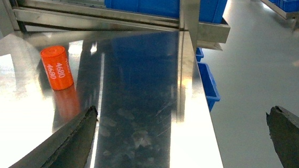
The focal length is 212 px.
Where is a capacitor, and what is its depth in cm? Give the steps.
Pixel: (56, 68)
Opposite edges: (51, 46), (62, 90)
Apparent size = √((62 − 51)² + (90 − 46)²) = 45 px
Physical size ≈ 9.6 cm
Distance from the camera = focal length × physical size / apparent size = 212 × 9.6 / 45 = 45.2 cm
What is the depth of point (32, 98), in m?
0.429
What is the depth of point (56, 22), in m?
0.753
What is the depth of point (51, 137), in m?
0.077
